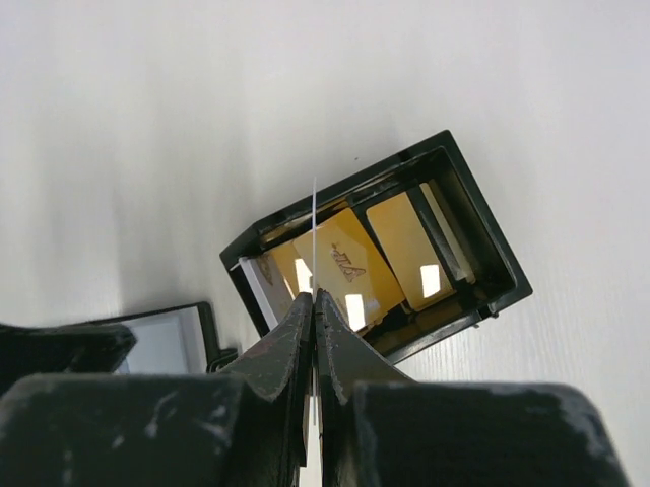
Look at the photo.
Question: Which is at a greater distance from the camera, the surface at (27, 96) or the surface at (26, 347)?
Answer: For the surface at (27, 96) versus the surface at (26, 347), the deeper object is the surface at (27, 96).

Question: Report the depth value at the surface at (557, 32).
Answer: The surface at (557, 32) has a depth from the camera of 34.6 centimetres.

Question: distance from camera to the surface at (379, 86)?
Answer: The depth of the surface at (379, 86) is 34.2 centimetres.

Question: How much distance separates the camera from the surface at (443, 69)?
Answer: The camera's distance to the surface at (443, 69) comes out to 34.3 centimetres.

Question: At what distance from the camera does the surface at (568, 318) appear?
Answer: The surface at (568, 318) appears at a camera distance of 32.8 centimetres.

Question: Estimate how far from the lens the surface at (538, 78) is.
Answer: From where the picture was taken, the surface at (538, 78) is about 34.3 centimetres away.

